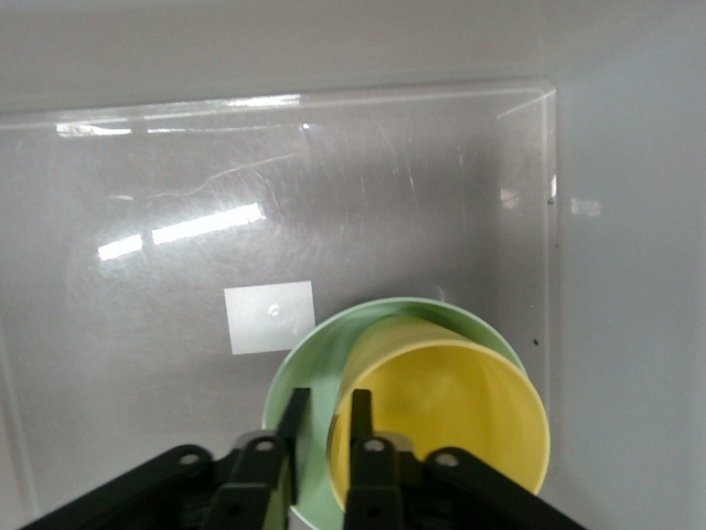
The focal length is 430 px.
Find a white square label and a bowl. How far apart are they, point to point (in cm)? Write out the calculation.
White square label: pixel (269, 317), depth ≈ 22.4 cm
Bowl: pixel (310, 364), depth ≈ 20.7 cm
Gap in the image plane ≈ 3.1 cm
Depth gap = 22.4 − 20.7 = 1.7 cm
Distance = √(gap in the image plane² + depth gap²) = √(3.1² + 1.7²) = 3.5 cm
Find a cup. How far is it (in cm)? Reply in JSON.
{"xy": [453, 410], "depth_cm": 21.1}
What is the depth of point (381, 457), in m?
0.11
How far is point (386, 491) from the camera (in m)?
0.09
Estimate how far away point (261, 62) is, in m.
0.17
